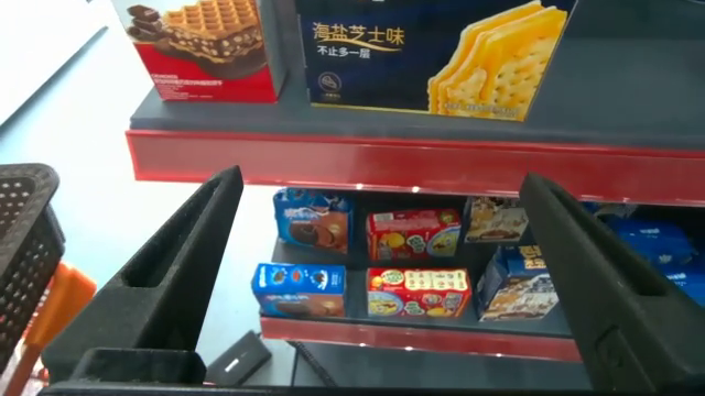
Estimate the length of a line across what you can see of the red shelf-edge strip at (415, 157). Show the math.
True size ≈ 3.7 cm
Endpoints: (414, 190), (417, 139)
Size in the image = sqrt((417 - 414)^2 + (190 - 139)^2) = 51 px
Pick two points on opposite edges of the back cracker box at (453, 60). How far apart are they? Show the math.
True size ≈ 15.3 cm
Endpoints: (305, 60), (549, 60)
Size in the image = 549 - 305 = 244 px
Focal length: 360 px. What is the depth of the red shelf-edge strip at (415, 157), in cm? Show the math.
Distance from the camera = focal length * true size / size in the image = 360 * 3.7 / 51 = 26.1 cm
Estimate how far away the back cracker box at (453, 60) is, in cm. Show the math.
Distance from the camera = focal length * true size / size in the image = 360 * 15.3 / 244 = 22.6 cm
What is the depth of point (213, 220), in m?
0.104
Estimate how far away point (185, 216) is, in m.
0.099
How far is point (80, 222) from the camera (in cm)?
135.4
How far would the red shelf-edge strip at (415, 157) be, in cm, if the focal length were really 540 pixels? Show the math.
Distance from the camera = focal length * true size / size in the image = 540 * 3.7 / 51 = 39.2 cm
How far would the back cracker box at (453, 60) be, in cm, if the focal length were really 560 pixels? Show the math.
Distance from the camera = focal length * true size / size in the image = 560 * 15.3 / 244 = 35.1 cm
